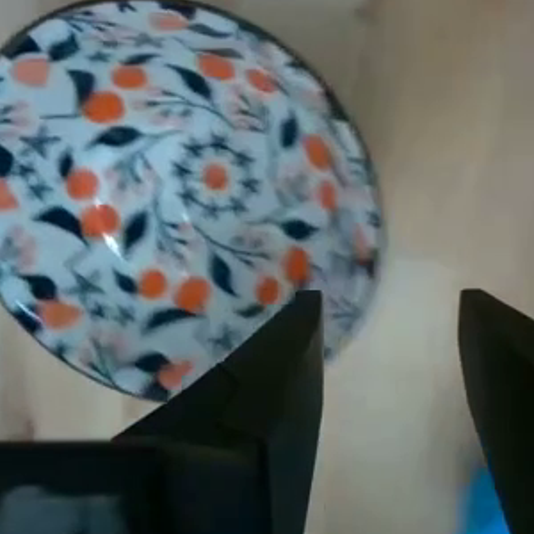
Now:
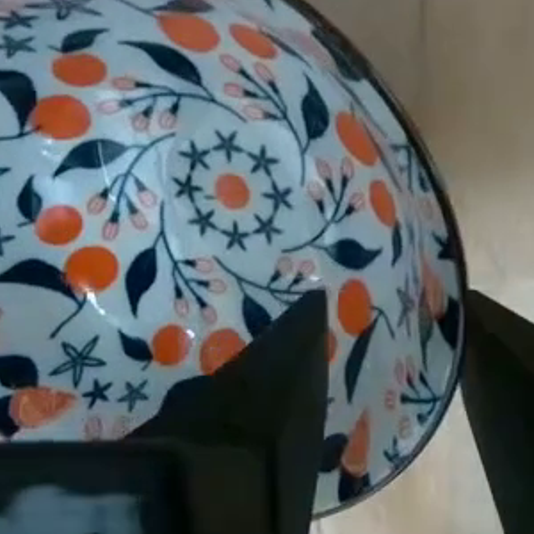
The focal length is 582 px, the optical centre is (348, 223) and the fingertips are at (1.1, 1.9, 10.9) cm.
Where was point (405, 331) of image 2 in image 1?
[334, 275]
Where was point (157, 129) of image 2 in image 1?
[169, 125]
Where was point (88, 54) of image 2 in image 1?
[139, 68]
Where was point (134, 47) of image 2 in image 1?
[173, 69]
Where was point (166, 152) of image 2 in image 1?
[172, 142]
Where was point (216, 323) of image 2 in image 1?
[187, 271]
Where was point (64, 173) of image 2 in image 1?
[95, 147]
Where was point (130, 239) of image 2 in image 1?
[131, 202]
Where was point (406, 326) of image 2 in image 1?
[335, 272]
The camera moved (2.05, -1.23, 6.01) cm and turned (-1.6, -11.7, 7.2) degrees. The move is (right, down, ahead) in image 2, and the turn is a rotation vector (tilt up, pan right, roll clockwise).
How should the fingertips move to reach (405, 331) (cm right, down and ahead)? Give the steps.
In image 1: (334, 275)
Lens distortion: small
With the camera's turn undone = (334, 275) rotated by (1.6, 11.7, -7.2) degrees = (459, 253)
Shift in y = 253 − 331 = -78 px
Pixels from centre = 253 − 223 = 30 px
Depth = (focal length × move down − pixels from centre × move ahead) ÷ shift = (582 × (-1.23) − 30 × 6.01) ÷ (-78) = (-715.86 − 180.3) ÷ (-78) = -896.16 ÷ (-78) = 11.5 cm
Right of the camera = (x − centre x) × depth ÷ focal length = (405 − 348) × 11.5 ÷ 582 = 1.1 cm
Down from the camera = (y − centre y) × depth ÷ focal length = (331 − 223) × 11.5 ÷ 582 = 2.1 cm
Offset = (right, down, depth) − fingertips = (1.1, 2.1, 11.5) − (1.1, 1.9, 10.9) = (0.0, 0.2, 0.6) cm
Would the fingertips close on that exact spot? yes
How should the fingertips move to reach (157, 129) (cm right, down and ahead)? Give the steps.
In image 1: (169, 125)
Lens distortion: small
With the camera's turn undone = (169, 125) rotated by (1.6, 11.7, -7.2) degrees = (281, 128)
Shift in x = 281 − 157 = 124 px
Pixels from centre = 281 − 348 = -67 px
Depth = (focal length × move right − pixels from centre × move ahead) ÷ shift = (582 × 2.05 − (-67) × 6.01) ÷ 124 = (1193.1 − (-402.67)) ÷ 124 = 1595.77 ÷ 124 = 12.9 cm
Right of the camera = (x − centre x) × depth ÷ focal length = (157 − 348) × 12.9 ÷ 582 = -4.2 cm
Down from the camera = (y − centre y) × depth ÷ focal length = (129 − 223) × 12.9 ÷ 582 = -2.1 cm
Offset = (right, down, depth) − fingertips = (-4.2, -2.1, 12.9) − (1.1, 1.9, 10.9) = (-5.3, -4.0, 2.0) cm
Would the fingertips close on that exact spot? no
